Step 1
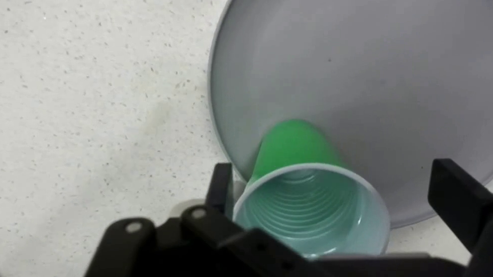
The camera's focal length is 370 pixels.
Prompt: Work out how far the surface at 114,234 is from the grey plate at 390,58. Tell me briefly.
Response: Looks like 24.5 cm.

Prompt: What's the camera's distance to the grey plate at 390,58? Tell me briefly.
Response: 28.0 cm, roughly.

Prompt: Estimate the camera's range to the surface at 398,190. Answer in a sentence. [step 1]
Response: It's about 32.2 cm away.

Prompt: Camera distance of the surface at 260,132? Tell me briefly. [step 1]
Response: Around 30.6 cm.

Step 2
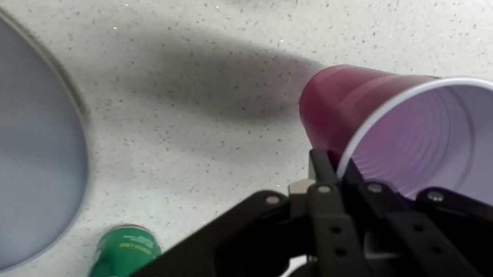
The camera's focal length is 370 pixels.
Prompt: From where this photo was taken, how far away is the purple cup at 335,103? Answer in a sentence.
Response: It's roughly 18.9 cm from the lens.

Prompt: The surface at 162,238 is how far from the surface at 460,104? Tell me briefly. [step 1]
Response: ~27.2 cm

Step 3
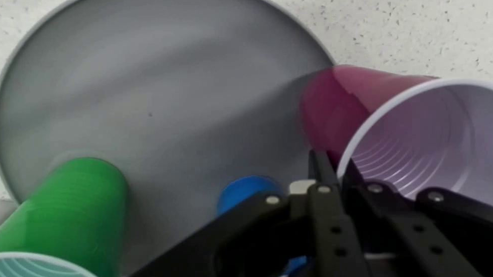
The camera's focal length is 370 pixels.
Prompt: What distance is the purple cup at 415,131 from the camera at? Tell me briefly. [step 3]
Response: 22.1 cm from the camera.

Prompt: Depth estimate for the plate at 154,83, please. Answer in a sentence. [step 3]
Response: It's about 26.3 cm away.

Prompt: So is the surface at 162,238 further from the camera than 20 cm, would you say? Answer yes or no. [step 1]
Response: No.

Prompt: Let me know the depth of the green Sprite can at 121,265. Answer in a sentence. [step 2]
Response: I'd estimate 29.2 cm.

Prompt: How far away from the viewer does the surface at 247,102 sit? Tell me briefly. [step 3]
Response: 27.6 cm.

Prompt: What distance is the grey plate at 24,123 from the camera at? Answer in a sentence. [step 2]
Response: It's about 28.2 cm away.

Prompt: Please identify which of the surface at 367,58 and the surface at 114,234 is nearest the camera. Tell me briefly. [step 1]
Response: Looks like the surface at 114,234.

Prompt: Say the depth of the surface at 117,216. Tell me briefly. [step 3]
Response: 24.8 cm.

